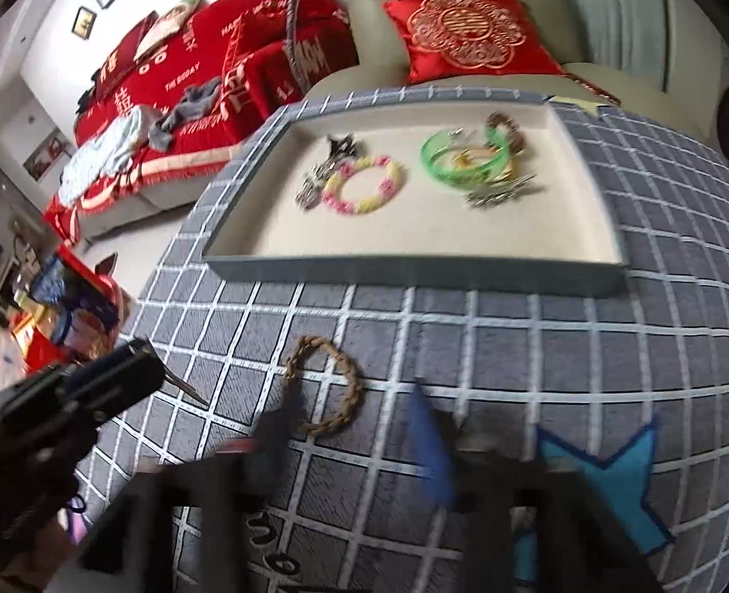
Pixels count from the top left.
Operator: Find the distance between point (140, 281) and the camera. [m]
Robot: 1.260
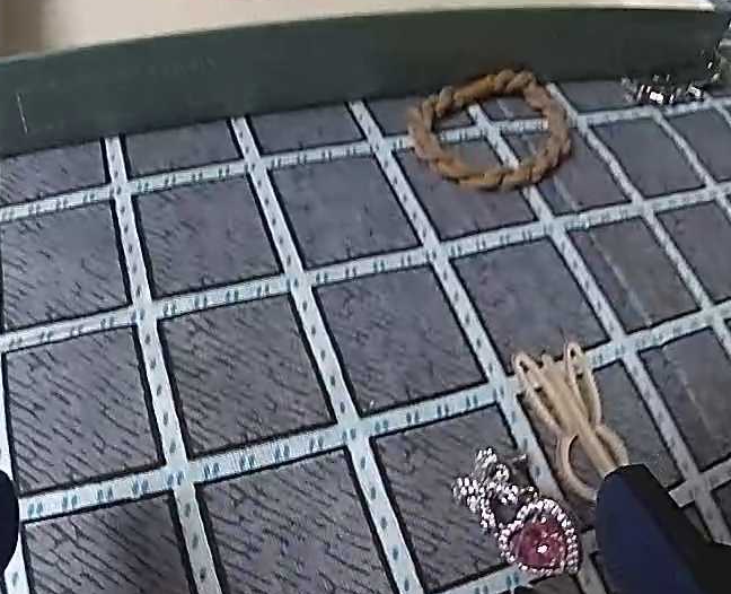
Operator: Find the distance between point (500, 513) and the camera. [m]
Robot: 0.149
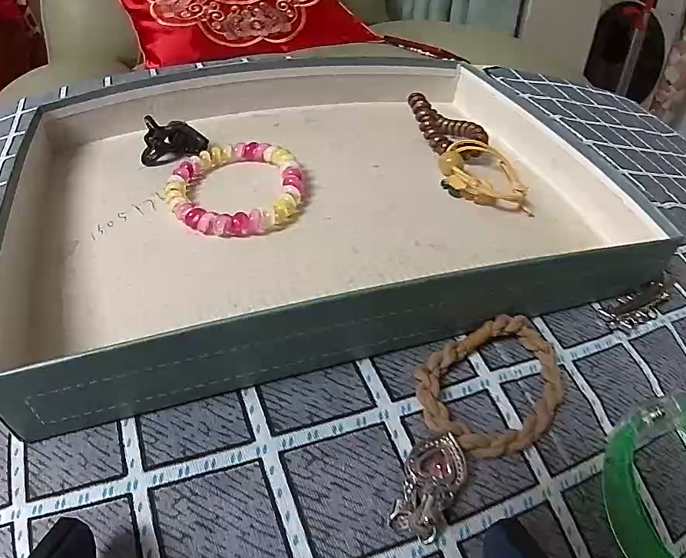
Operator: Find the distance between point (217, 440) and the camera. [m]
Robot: 0.129
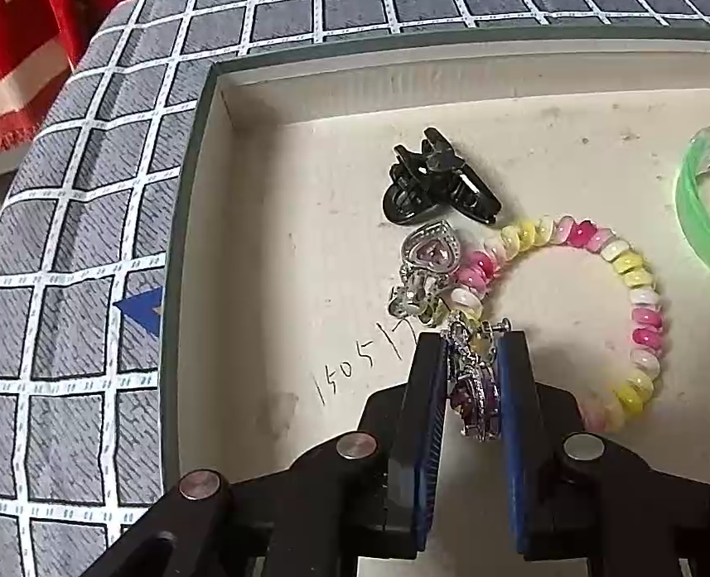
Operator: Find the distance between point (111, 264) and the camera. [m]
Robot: 0.176
